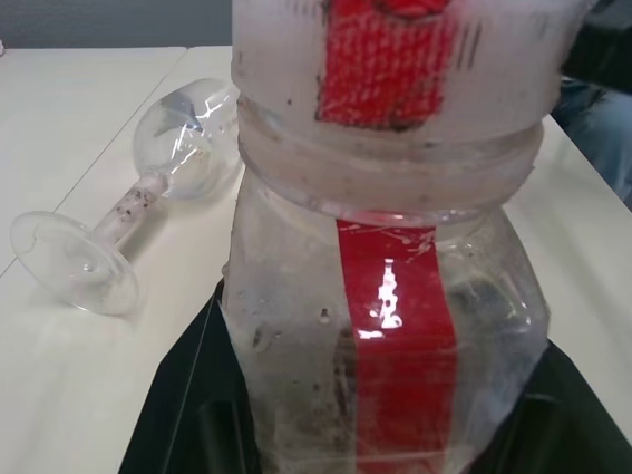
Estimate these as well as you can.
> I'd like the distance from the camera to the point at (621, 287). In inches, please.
Around 9.6 inches.
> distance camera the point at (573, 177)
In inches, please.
Around 12.8 inches.
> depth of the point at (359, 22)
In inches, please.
Around 2.3 inches.
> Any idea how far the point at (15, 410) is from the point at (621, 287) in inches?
Around 12.2 inches.
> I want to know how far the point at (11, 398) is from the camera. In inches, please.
Around 7.8 inches.
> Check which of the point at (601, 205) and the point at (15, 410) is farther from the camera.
The point at (601, 205).
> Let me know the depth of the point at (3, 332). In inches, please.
Around 8.9 inches.
